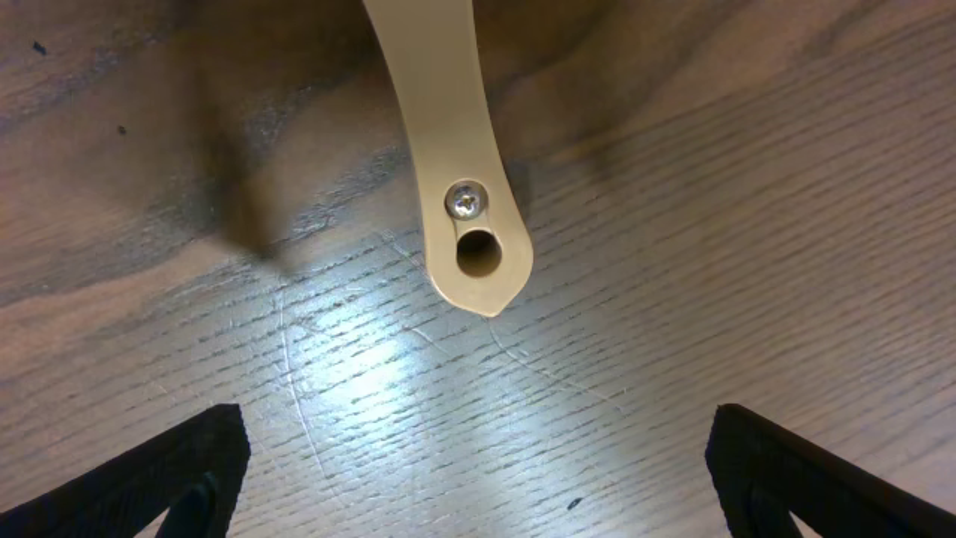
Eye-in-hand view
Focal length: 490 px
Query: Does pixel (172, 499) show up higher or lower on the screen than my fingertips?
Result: Lower.
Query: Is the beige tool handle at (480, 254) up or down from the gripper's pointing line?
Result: Up.
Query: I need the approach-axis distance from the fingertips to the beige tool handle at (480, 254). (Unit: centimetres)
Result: Around 3.3 centimetres.
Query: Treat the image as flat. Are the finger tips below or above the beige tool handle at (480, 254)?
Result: Below.
